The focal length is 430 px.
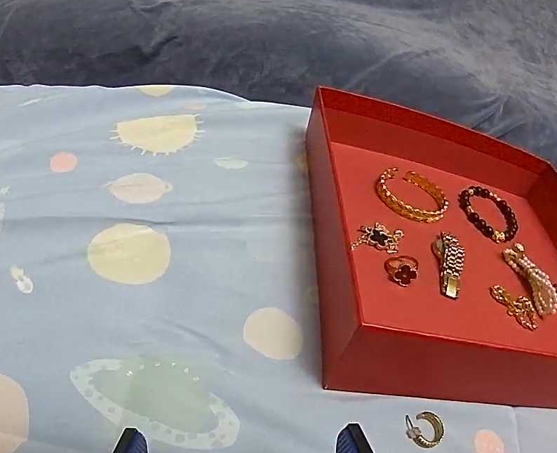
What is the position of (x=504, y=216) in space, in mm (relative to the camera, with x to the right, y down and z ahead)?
(201, -18, 353)

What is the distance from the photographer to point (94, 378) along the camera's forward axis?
0.163m

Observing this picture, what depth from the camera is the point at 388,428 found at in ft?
0.580

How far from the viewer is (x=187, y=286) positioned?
0.214 meters

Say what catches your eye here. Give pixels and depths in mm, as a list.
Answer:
- red tray (488, 381): 183 mm

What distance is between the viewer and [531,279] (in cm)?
28.2

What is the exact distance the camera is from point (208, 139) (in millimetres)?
329

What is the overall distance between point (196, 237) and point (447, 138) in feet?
0.808

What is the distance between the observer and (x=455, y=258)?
271mm

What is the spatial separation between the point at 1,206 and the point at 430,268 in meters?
0.276

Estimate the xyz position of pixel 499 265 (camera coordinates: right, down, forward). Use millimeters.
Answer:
(167, 21, 298)

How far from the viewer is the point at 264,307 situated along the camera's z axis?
0.707 ft

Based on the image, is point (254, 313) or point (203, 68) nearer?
point (254, 313)

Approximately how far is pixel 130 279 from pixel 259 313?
6.7 cm

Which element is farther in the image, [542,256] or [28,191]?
[542,256]

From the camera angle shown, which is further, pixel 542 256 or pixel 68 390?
pixel 542 256

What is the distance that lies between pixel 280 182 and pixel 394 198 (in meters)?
0.083

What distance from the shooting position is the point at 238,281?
225 mm
